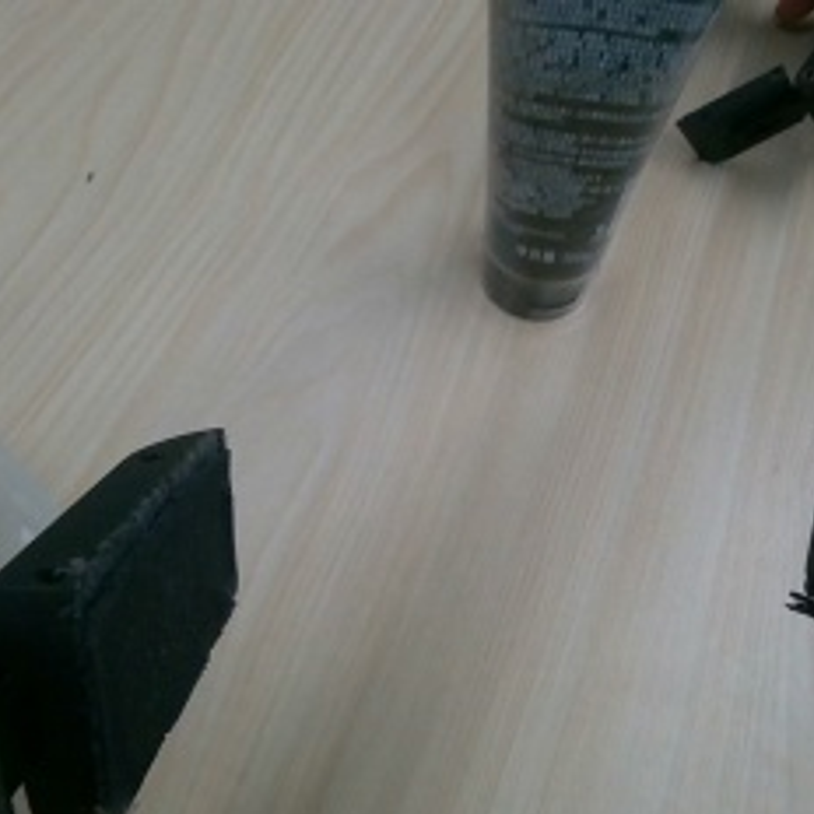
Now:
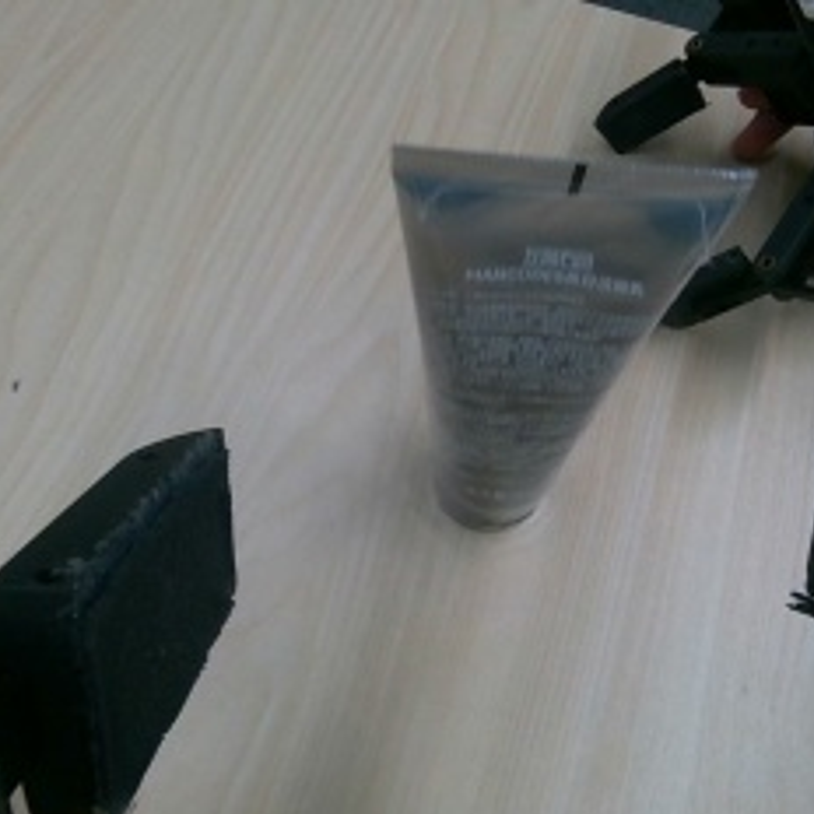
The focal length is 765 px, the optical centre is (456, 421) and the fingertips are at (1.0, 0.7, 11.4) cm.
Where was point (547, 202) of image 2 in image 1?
out of view
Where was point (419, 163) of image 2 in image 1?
out of view
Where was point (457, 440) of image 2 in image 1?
[515, 178]
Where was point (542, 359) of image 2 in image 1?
[603, 61]
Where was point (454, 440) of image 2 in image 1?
[511, 179]
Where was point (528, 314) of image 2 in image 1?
[594, 4]
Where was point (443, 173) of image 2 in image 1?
out of view
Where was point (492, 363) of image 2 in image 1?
[557, 65]
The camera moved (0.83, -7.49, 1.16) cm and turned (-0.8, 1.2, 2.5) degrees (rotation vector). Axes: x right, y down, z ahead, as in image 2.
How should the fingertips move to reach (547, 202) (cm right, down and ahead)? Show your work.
In image 1: out of view, so can't triangulate
Depth by eye ≈ 13.1 cm
Right of the camera = (x - centre x) * depth / focal length = (547 - 456) * 13.1 / 765 = 1.6 cm
Down from the camera = (y - centre y) * depth / focal length = (202 - 421) * 13.1 / 765 = -3.8 cm
Offset = (right, down, depth) - fingertips = (1.6, -3.8, 13.1) - (1.0, 0.7, 11.4) = (0.6, -4.5, 1.7) cm
Is that point where the fingertips would close? no
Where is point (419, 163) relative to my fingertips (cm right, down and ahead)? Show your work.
In image 1: out of view, so can't triangulate
Depth by eye ≈ 12.8 cm
Right of the camera = (x - centre x) * depth / focal length = (419 - 456) * 12.8 / 765 = -0.6 cm
Down from the camera = (y - centre y) * depth / focal length = (163 - 421) * 12.8 / 765 = -4.3 cm
Offset = (right, down, depth) - fingertips = (-0.6, -4.3, 12.8) - (1.0, 0.7, 11.4) = (-1.6, -5.0, 1.4) cm
Is that point where the fingertips would close? no
